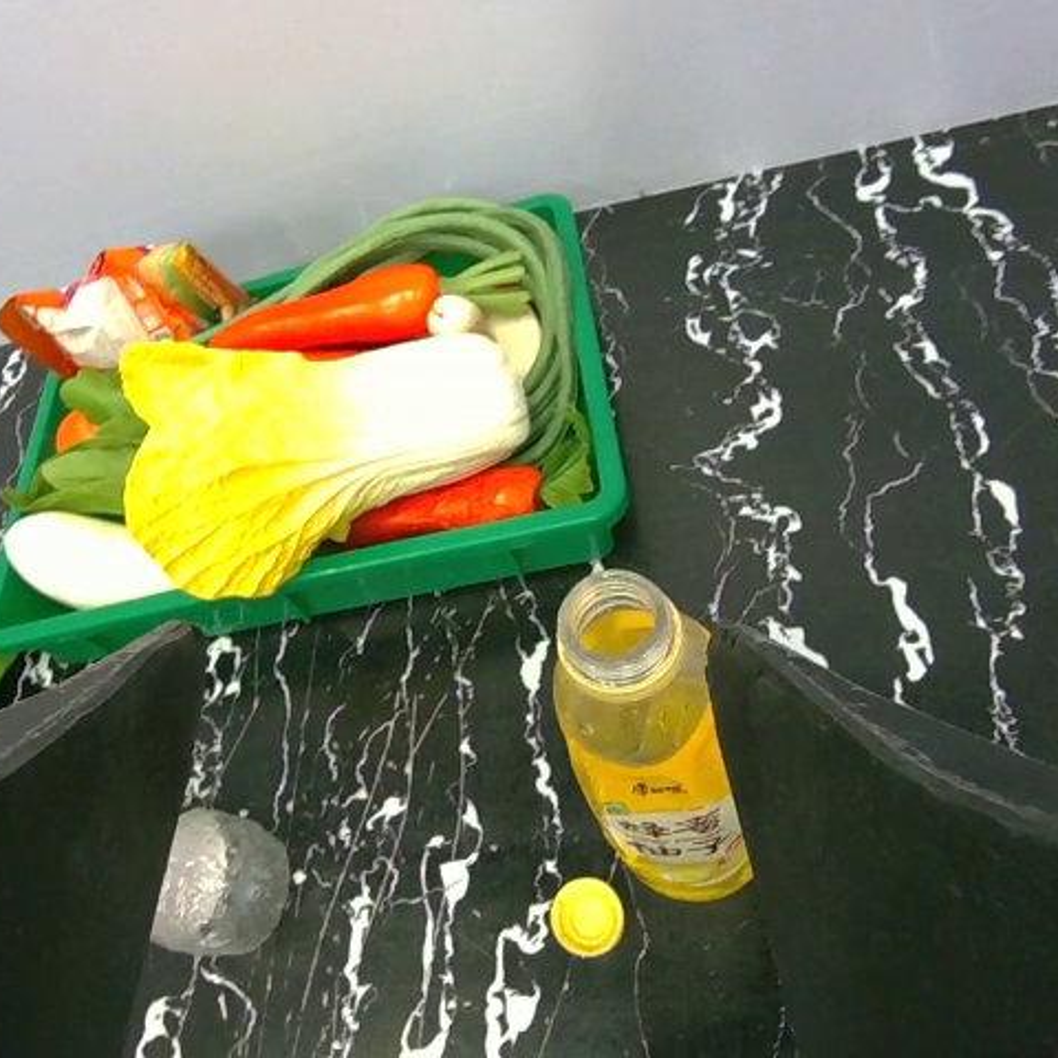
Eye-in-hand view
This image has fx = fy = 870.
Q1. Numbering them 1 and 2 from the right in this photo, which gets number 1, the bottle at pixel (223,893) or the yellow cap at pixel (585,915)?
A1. The yellow cap.

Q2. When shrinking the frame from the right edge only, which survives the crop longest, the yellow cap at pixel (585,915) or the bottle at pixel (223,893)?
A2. The bottle.

